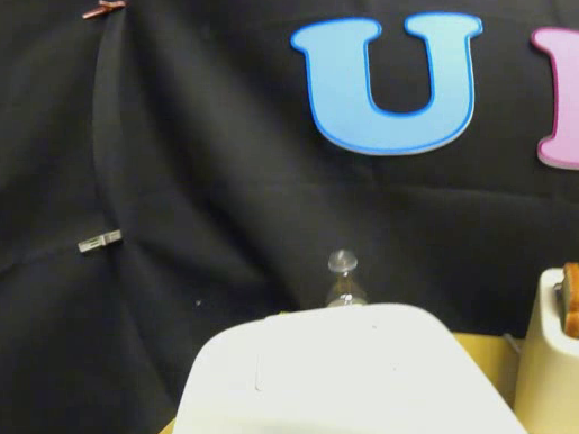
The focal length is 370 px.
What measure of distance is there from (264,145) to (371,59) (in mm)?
259

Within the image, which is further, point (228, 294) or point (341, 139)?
point (228, 294)

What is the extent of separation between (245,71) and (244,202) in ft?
0.966

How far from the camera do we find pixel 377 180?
0.607m

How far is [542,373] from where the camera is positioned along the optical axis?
0.274 metres

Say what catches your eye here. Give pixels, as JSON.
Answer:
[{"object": "shut rice cooker", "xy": [343, 394]}]

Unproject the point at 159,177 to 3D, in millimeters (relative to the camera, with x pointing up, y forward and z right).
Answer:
(110, 756, -286)

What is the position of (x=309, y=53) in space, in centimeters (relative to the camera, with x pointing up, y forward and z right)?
(34.1, 59.3, 2.0)

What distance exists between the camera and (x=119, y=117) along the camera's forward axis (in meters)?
0.741

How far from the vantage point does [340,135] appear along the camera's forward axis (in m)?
0.611

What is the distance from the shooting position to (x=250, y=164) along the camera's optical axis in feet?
2.202

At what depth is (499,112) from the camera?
1.606 feet

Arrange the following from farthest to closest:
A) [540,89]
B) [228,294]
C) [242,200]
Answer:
[228,294]
[242,200]
[540,89]

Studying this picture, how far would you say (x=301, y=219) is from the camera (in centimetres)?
66.5

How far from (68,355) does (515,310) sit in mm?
948

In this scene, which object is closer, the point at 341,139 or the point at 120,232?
the point at 341,139

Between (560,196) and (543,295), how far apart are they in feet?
0.780

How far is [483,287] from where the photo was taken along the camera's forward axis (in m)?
0.554
